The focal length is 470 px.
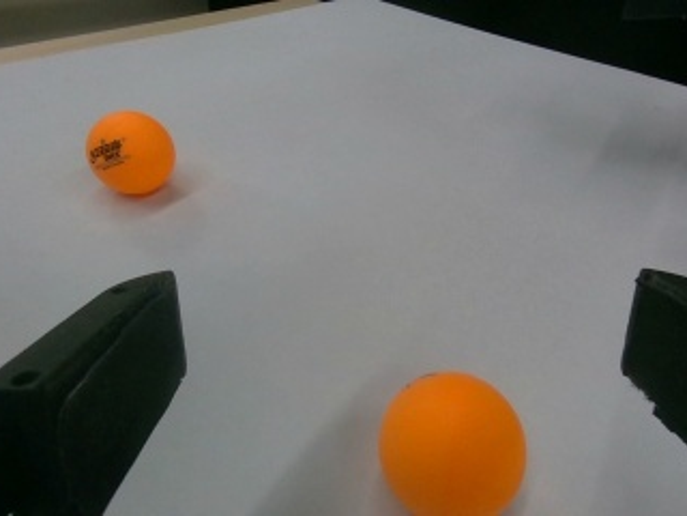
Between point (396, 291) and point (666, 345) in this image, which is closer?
point (666, 345)

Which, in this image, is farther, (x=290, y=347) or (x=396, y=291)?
(x=396, y=291)

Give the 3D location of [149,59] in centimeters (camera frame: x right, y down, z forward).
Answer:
(-15.6, -16.0, 37.7)

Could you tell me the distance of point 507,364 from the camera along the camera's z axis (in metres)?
0.18

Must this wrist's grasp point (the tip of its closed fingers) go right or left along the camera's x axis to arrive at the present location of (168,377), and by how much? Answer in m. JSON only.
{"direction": "left", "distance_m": 0.042}

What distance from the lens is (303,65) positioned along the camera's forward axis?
15.65 inches

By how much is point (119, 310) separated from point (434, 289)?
6.20 inches

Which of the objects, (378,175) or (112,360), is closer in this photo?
(112,360)

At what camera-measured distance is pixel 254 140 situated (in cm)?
29.3

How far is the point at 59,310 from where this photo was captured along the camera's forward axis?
182 millimetres

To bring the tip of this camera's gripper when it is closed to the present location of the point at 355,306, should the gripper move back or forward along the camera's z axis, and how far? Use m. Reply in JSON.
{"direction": "forward", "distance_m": 0.083}

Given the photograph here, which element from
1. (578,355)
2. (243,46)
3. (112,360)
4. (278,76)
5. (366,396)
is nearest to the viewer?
(112,360)

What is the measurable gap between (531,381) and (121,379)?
152 millimetres

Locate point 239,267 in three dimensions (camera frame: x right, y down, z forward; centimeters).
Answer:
(-4.6, 0.4, 20.8)

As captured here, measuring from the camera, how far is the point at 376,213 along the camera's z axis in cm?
24.7

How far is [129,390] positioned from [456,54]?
1.517 feet

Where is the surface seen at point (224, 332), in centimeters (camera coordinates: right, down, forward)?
(-4.6, 2.9, 18.1)

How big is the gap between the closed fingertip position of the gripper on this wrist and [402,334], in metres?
0.08

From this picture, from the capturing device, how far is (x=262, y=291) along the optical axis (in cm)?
19.8

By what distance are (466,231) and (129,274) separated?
0.532ft

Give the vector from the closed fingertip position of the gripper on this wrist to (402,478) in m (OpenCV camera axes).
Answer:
(0.002, 0.049, 0.006)

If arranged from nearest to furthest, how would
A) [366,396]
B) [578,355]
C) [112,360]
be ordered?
[112,360]
[366,396]
[578,355]

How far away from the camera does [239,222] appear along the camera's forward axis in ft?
0.76

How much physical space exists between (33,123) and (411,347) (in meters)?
0.27

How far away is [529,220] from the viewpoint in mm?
255

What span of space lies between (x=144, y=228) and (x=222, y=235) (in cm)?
3.6

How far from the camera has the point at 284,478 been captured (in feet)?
0.46
